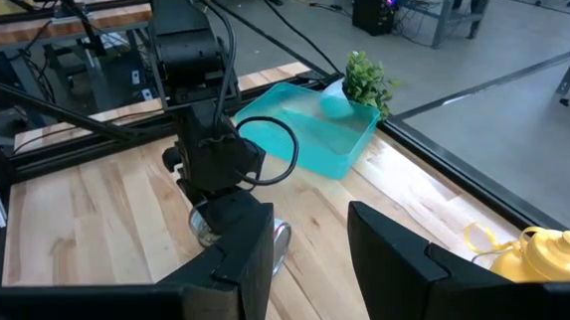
The distance from the camera to the surface at x=132, y=69 is 91.0 in.
Of the surface at x=448, y=58 and the surface at x=218, y=206, the shallower in depth is the surface at x=218, y=206.
Between the surface at x=157, y=112 and the surface at x=479, y=161, the more distant from the lens is the surface at x=479, y=161.
Of the surface at x=159, y=12 and the surface at x=460, y=199, nearest the camera position is the surface at x=159, y=12.
The segment joining the surface at x=218, y=206 and the surface at x=448, y=58 has a length of 133.3 in.
distance from the surface at x=157, y=112 to the surface at x=132, y=69 is roughly 70.1 in
Measured in 3D, the distance from the surface at x=159, y=12 to the surface at x=460, y=199 is 21.6 in.
